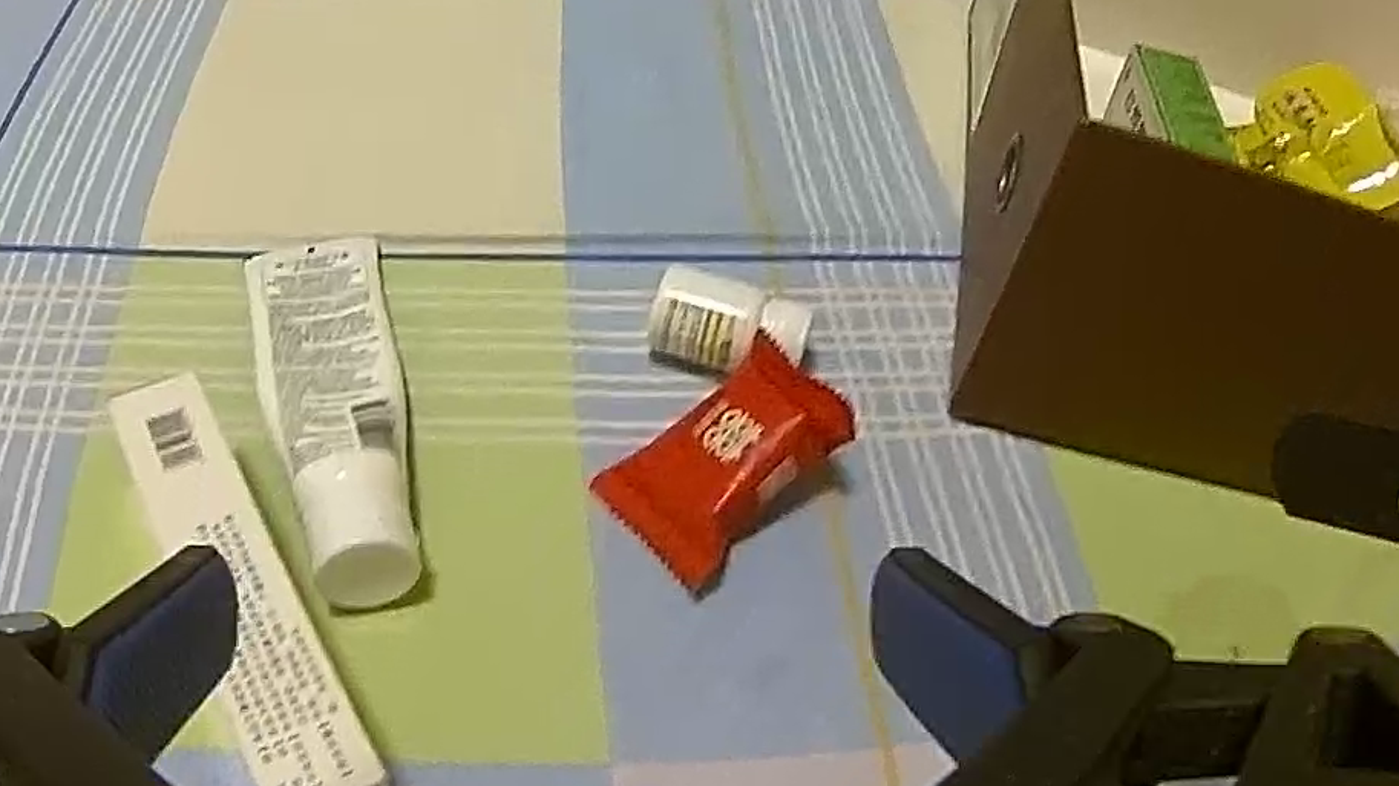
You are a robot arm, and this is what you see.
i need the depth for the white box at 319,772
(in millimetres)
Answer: Maybe 220 millimetres.
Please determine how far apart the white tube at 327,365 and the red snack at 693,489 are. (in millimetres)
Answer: Looks like 113 millimetres.
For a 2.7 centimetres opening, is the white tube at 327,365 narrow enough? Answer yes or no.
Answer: No.
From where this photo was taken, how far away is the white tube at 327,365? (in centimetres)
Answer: I'd say 33.4 centimetres.
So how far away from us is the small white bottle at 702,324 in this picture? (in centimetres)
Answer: Depth: 34.0 centimetres.
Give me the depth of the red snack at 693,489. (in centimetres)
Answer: Maybe 30.3 centimetres.
